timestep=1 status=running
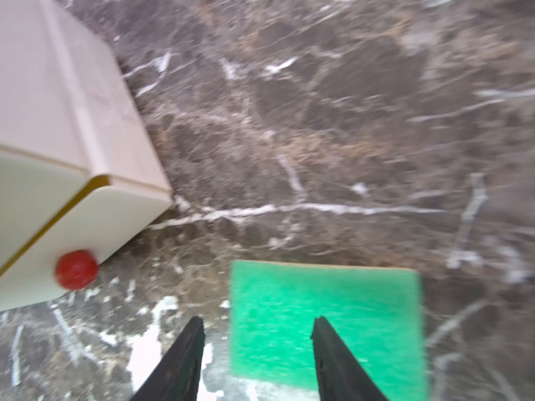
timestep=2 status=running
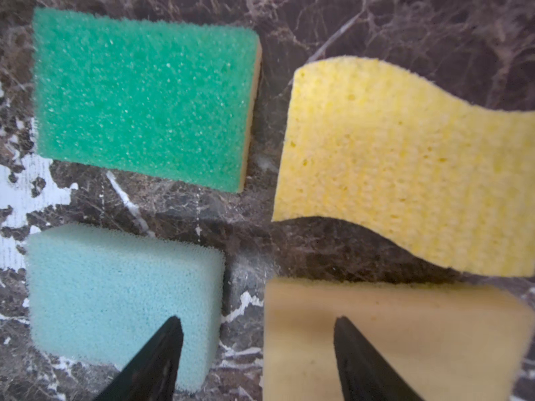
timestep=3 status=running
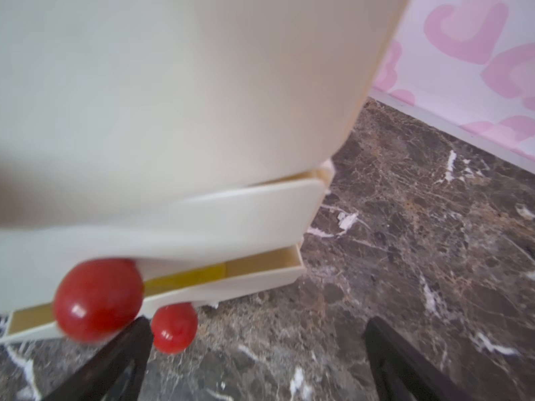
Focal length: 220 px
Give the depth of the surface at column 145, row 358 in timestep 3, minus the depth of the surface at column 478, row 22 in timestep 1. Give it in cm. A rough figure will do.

-6 cm

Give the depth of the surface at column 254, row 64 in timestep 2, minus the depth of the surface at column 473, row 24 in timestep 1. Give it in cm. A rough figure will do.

-5 cm

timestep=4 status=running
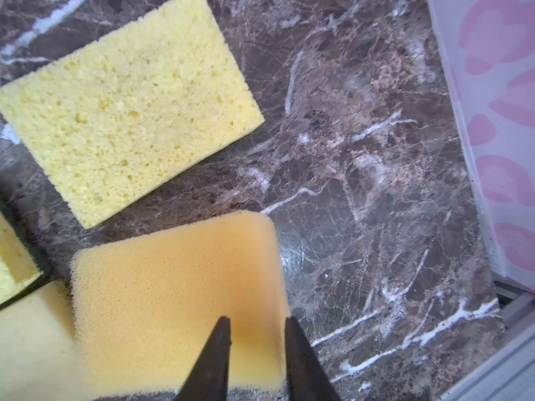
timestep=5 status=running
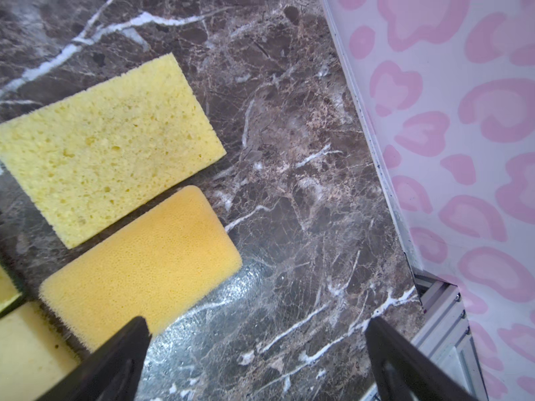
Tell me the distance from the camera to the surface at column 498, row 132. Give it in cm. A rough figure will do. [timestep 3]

27 cm

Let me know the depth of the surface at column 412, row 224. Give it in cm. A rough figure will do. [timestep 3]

22 cm

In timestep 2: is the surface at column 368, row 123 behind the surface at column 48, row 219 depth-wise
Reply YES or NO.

NO

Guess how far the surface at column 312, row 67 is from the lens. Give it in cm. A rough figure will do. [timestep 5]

23 cm

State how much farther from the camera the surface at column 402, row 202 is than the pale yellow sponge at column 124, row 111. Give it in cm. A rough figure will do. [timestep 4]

7 cm

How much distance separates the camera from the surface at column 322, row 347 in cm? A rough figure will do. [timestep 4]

19 cm

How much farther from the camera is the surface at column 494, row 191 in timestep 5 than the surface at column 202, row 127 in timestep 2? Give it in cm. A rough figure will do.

15 cm

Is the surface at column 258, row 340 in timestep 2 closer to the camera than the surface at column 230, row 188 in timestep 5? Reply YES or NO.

YES

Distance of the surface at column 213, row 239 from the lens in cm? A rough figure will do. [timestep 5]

16 cm

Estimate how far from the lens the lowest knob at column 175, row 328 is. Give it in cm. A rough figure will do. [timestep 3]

14 cm

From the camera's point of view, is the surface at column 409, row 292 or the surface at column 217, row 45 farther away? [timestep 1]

the surface at column 217, row 45

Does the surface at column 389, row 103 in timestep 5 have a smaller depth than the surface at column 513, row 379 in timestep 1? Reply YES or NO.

NO

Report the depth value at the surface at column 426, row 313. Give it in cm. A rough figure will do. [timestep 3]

19 cm

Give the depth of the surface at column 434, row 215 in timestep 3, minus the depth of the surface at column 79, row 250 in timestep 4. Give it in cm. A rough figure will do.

9 cm

